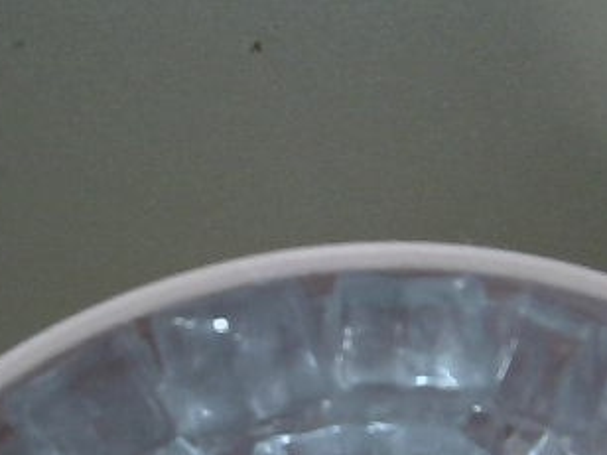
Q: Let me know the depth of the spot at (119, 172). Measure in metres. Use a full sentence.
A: The scene depth at the spot at (119, 172) is 0.21m.
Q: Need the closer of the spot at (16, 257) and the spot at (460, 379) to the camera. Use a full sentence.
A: The nearer to the camera, of the spot at (16, 257) and the spot at (460, 379), is the spot at (460, 379).
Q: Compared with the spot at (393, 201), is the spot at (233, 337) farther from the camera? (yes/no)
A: No.
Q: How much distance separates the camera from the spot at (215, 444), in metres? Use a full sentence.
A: The z-distance from the camera to the spot at (215, 444) is 0.16m.
